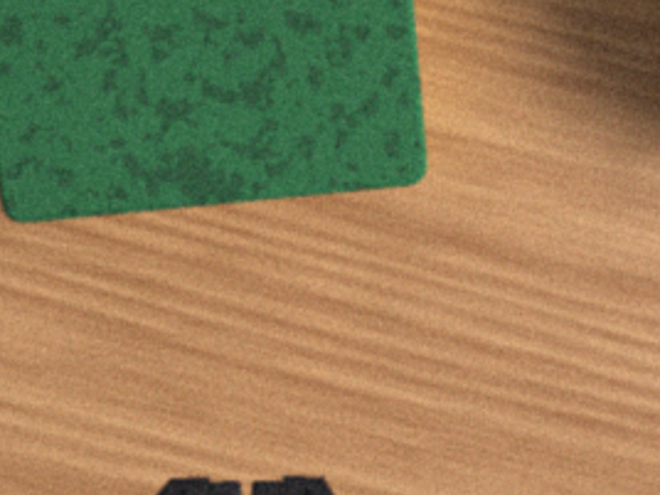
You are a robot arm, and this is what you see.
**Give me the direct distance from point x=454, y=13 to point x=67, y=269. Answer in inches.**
3.5 inches

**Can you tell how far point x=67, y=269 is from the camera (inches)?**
9.5 inches

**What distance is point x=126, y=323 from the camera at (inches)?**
9.5 inches

